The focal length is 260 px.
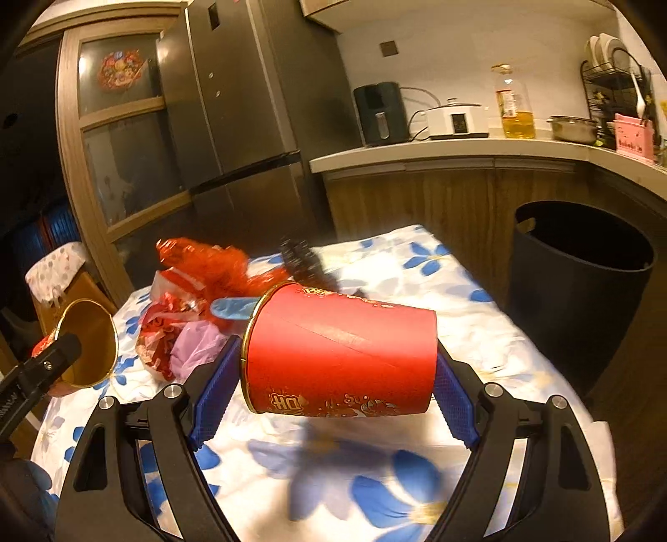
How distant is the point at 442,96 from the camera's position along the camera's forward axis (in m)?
0.97

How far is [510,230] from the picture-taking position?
0.69 m

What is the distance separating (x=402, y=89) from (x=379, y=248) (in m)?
1.09

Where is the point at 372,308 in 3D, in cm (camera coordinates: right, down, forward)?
(1.8, 1.6, 11.2)

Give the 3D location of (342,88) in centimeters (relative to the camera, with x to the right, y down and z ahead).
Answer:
(5.2, -94.8, 107.7)

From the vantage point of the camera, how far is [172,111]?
3.034 feet

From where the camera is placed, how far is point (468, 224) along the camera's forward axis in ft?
2.48

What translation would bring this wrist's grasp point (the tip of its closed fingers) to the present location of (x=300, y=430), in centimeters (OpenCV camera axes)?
(-2.5, 8.5, 4.1)

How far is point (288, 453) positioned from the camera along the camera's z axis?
0.15m

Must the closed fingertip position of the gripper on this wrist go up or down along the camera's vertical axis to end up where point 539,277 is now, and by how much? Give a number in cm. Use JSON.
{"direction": "up", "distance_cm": 3.1}

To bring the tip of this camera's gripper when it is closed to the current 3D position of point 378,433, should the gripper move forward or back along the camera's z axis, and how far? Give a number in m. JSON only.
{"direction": "forward", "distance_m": 0.027}

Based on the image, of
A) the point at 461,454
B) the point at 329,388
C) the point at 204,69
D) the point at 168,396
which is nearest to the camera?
the point at 168,396

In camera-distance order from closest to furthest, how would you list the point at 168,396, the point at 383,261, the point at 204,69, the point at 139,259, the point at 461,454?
1. the point at 168,396
2. the point at 461,454
3. the point at 383,261
4. the point at 204,69
5. the point at 139,259

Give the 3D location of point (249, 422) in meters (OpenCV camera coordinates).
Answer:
(-0.070, 0.127, 0.185)

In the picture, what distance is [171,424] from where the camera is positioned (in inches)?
2.12

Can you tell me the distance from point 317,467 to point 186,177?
1.37m

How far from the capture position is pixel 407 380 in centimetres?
9.3

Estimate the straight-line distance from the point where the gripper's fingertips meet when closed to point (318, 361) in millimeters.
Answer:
34

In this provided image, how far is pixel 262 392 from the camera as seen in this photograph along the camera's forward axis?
0.10m

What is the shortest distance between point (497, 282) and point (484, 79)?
3.219 feet

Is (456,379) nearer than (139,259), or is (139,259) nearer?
(456,379)

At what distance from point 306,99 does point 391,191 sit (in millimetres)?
505

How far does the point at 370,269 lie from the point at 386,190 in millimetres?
539

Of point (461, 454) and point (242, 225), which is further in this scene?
point (242, 225)

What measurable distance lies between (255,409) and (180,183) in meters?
1.48

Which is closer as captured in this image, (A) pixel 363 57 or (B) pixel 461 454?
(B) pixel 461 454

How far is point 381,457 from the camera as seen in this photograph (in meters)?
0.14
